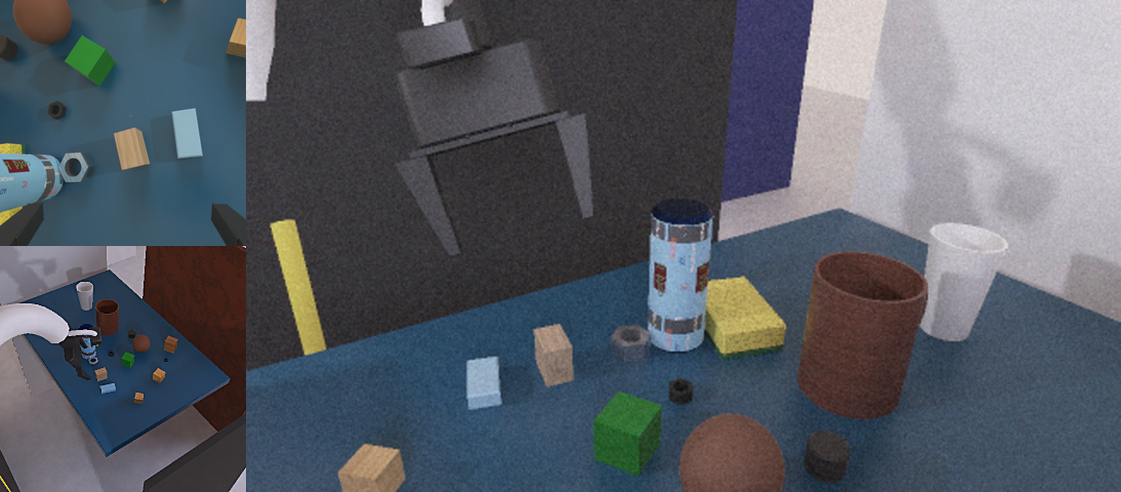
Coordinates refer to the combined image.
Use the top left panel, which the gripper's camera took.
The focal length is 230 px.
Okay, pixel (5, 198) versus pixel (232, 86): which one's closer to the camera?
Pixel (5, 198).
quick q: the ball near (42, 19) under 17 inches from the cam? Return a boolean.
True
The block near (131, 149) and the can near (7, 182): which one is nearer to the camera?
The can.
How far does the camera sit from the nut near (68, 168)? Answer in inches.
11 inches.
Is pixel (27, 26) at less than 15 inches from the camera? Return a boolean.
True
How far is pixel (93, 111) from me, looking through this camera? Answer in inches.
11 inches.
